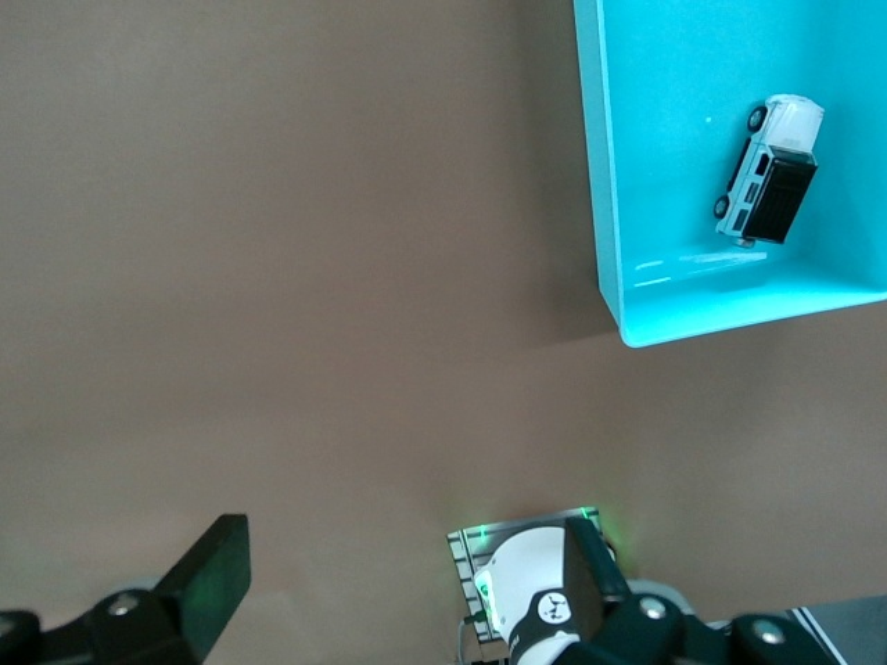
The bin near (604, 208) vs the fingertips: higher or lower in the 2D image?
Higher.
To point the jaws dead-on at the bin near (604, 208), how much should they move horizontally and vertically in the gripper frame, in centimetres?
Right 14.7 centimetres, then up 13.2 centimetres.
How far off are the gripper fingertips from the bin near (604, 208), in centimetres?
36.3 centimetres.
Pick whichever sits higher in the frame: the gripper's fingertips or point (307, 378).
Point (307, 378).
